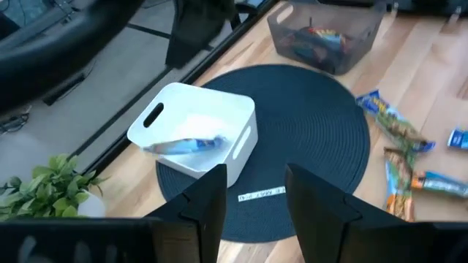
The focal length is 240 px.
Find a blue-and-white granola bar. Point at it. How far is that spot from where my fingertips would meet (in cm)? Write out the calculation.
Where the fingertips would meet: at (257, 175), depth ≈ 11.0 cm
Blue-and-white granola bar: at (186, 147), depth ≈ 39.2 cm
Ahead = object depth - fingertip depth = 39.2 - 11.0 = 28.2 cm
Right of the fingertips ≈ -9.1 cm
Down from the fingertips ≈ 0.3 cm
Distance = √(ahead² + right² + down²) = √(28.2² + (-9.1)² + 0.3²) = 29.6 cm
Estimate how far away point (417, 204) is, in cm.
30.4
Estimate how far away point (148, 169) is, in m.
0.45
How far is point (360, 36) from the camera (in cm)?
41.6
